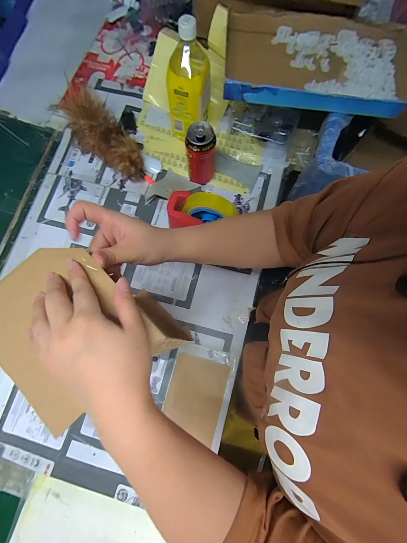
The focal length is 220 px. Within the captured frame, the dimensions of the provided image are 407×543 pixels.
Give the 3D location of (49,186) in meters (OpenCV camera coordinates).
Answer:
(-0.391, -0.203, 0.584)

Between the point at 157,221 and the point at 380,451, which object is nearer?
the point at 380,451

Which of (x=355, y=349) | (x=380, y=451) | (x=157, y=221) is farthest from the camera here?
(x=157, y=221)

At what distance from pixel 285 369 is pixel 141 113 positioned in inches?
27.44

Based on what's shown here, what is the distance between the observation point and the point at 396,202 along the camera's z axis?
200 millimetres

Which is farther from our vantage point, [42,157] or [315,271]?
[42,157]

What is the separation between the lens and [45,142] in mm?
627

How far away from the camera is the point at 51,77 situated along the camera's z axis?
27.69 inches

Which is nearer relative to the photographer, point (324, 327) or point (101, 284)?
point (324, 327)

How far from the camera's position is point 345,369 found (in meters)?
0.162

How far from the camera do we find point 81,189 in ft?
1.899

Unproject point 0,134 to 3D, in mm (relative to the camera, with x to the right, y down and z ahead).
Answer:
(-540, -351, 628)

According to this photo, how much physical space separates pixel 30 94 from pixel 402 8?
115.7 centimetres

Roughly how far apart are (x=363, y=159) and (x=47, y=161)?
91.4cm

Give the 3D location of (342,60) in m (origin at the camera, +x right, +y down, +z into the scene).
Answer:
(0.295, -0.440, 0.553)

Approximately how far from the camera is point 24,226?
0.547 meters

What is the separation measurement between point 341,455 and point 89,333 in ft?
0.647

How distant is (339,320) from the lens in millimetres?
182

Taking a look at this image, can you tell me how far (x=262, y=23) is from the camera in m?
0.548

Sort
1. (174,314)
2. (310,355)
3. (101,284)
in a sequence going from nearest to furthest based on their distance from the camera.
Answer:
(310,355)
(101,284)
(174,314)

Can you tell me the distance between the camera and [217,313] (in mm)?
481

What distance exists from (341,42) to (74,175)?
66.5cm

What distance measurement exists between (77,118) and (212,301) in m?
0.513
